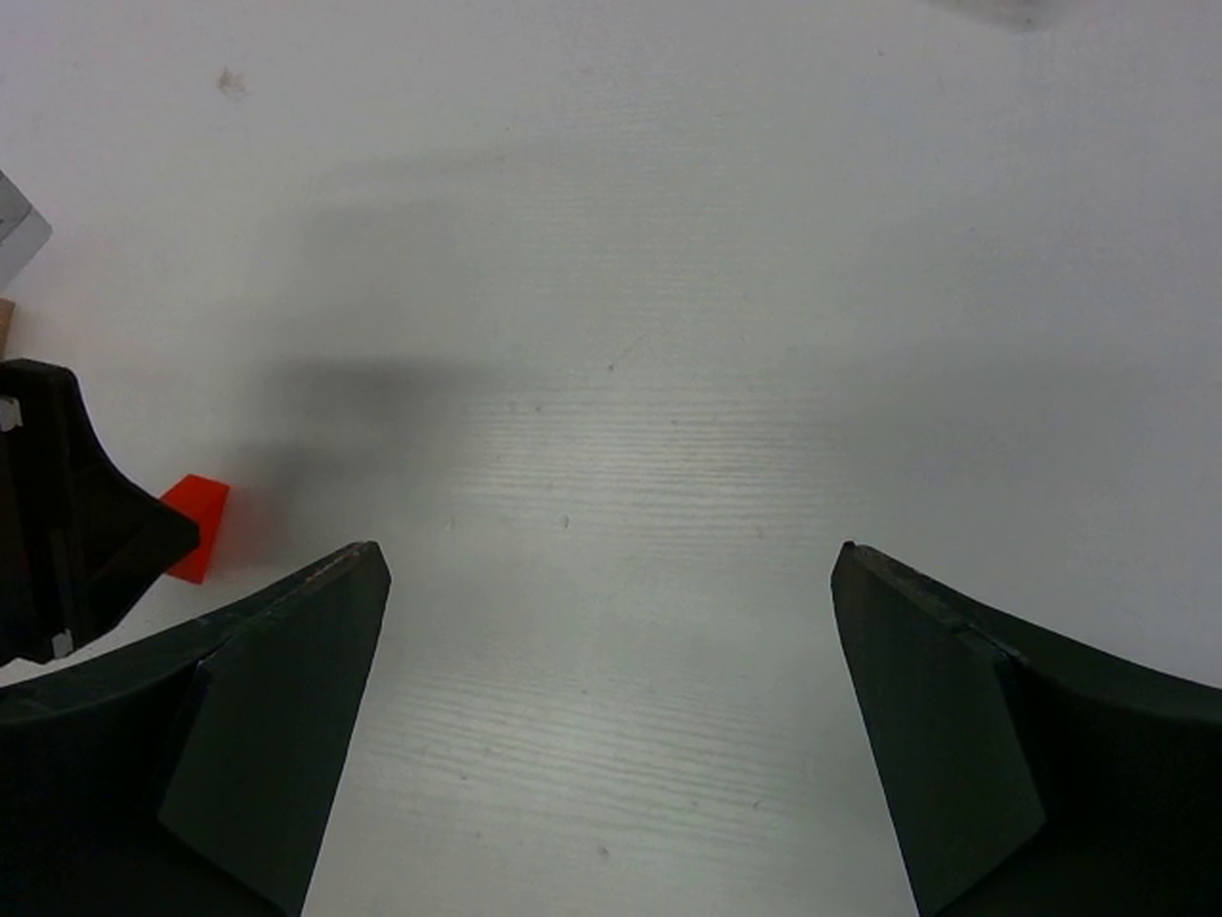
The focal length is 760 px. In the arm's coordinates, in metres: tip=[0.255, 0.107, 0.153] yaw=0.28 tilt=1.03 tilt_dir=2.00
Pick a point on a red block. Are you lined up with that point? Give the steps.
Red block: pixel (197, 497)
Spot straight below the gripper: (710, 565)
Error right in the picture ≈ -0.240 m
Error up in the picture ≈ 0.034 m
Picture right, in the arm's axes = (cos(yaw), sin(yaw)) = (cos(0.28), sin(0.28)) = (0.961, 0.276)
Picture up, in the arm's axes = (-sin(yaw), cos(yaw)) = (-0.276, 0.961)
Move = error right × picture right + error up × picture up = -0.240 × (0.961, 0.276) + 0.034 × (-0.276, 0.961) = (-0.240, -0.034) m
New position = tip + move = (0.255, 0.107) + (-0.240, -0.034) = (0.015, 0.073) m
Length of the move = √((-0.240)² + (-0.034)²) = 0.242 m
Lined up (within 0.02 m)? 0.242 ≥ 0.02, so no
